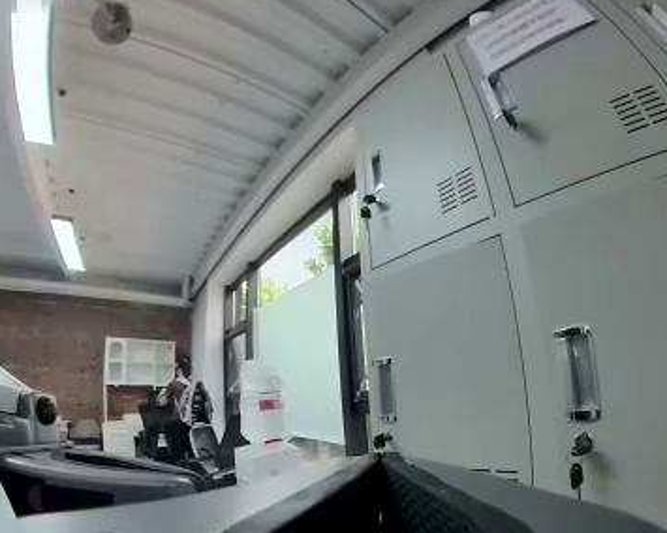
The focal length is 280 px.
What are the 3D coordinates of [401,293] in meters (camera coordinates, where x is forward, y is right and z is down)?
(0.461, 0.112, 0.044)

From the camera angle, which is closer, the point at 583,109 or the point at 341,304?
the point at 583,109

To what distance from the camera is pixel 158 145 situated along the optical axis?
1980mm

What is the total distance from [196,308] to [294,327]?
2.413 m

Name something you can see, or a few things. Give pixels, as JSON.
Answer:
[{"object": "ceiling", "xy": [256, 34]}]

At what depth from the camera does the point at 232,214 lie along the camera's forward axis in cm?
285.9

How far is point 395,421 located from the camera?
396mm

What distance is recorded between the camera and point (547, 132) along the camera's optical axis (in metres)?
0.320

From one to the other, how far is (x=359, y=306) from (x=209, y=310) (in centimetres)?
263.9

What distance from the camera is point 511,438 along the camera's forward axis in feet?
0.866

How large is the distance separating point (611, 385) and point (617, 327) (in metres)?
0.064

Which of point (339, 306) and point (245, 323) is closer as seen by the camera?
point (339, 306)

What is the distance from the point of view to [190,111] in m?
1.774

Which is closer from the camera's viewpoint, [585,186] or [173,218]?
[585,186]

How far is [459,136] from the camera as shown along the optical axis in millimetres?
449

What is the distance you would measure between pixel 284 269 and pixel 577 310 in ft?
8.278

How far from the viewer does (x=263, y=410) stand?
1.370 meters

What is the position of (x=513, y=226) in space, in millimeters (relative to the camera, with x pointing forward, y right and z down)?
(337, 239, -62)
